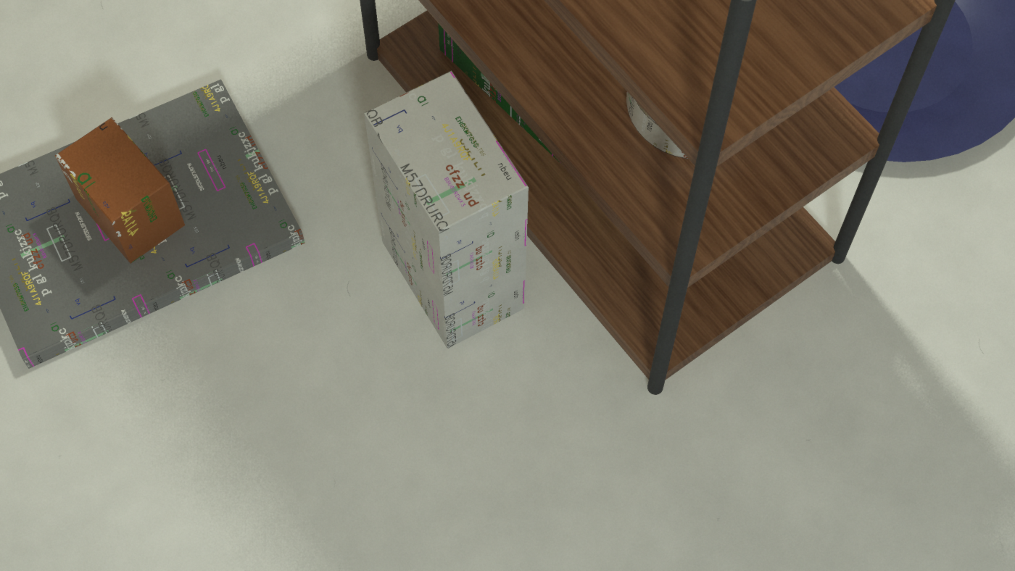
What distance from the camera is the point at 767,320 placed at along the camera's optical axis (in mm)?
1172

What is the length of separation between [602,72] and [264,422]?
1.090ft

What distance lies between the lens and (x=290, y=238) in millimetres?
1181

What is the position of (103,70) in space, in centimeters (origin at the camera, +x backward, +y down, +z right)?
(-125.9, -16.3, -30.7)

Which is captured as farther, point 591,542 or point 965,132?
point 965,132

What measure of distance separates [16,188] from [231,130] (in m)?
0.159

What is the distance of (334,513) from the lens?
1111mm

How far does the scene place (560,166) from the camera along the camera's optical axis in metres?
1.208

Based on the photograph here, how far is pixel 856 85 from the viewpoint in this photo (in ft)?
4.106

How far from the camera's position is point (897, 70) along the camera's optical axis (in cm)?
125.7

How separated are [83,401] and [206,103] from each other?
9.46 inches

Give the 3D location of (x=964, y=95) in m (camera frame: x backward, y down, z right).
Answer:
(-1.244, -0.143, 0.343)

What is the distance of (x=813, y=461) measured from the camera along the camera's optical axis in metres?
1.128

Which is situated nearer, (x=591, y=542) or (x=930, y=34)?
(x=930, y=34)

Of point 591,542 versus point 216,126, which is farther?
point 216,126

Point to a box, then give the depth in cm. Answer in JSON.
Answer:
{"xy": [121, 190], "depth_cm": 112.3}

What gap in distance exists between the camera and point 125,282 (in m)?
1.164

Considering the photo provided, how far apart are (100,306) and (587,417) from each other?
34.8cm
